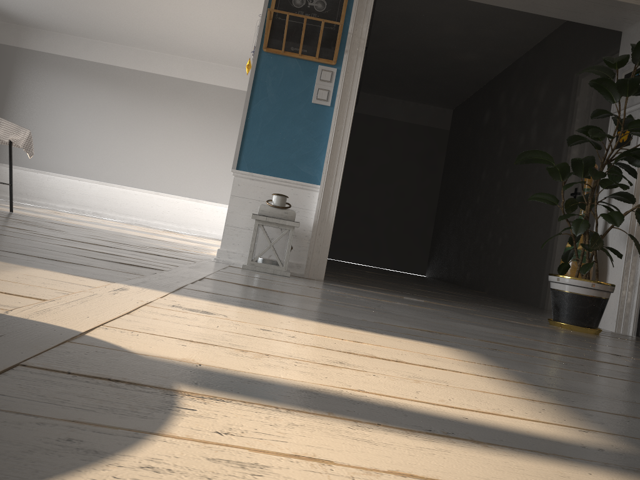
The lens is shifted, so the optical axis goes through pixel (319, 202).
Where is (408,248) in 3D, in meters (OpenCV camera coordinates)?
(1.55, 0.81, 9.67)

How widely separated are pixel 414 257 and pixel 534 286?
4.26m

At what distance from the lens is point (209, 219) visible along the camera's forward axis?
9.51m

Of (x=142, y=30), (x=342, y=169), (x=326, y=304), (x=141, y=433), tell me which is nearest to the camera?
(x=141, y=433)

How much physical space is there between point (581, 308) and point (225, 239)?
7.06ft

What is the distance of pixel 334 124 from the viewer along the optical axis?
3599 millimetres

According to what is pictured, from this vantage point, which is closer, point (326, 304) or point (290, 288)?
point (326, 304)

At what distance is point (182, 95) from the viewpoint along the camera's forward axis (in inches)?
379

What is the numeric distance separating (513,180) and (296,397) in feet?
20.2

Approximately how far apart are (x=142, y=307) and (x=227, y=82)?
8.78m

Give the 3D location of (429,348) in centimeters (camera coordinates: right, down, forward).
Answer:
(29, 39, 148)

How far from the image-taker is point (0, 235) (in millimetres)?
2524

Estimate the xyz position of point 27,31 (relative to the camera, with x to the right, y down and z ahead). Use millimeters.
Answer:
(-5054, -2946, 9545)

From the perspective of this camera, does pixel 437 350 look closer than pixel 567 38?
Yes

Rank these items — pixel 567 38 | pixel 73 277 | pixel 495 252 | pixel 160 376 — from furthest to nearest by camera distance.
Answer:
1. pixel 495 252
2. pixel 567 38
3. pixel 73 277
4. pixel 160 376

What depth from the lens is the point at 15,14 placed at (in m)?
8.99

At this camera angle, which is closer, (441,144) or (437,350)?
(437,350)

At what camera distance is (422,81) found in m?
8.63

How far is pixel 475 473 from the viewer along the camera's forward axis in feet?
2.03

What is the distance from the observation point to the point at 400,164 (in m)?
9.77

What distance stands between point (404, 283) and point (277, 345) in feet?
13.8

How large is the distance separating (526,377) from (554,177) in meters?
2.27

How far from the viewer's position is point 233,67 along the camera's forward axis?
9.70 metres
